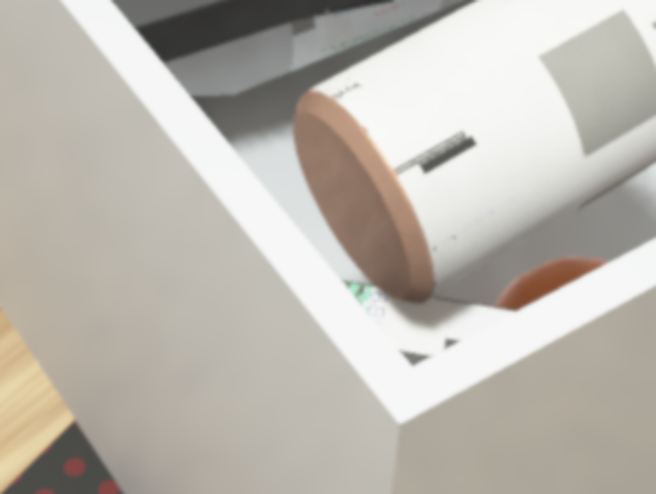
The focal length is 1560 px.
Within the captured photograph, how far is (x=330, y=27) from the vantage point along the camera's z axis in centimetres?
63.2

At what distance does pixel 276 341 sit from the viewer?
0.333 m

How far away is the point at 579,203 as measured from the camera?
0.432m

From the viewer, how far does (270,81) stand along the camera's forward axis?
0.659 m

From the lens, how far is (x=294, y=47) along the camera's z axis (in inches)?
24.72
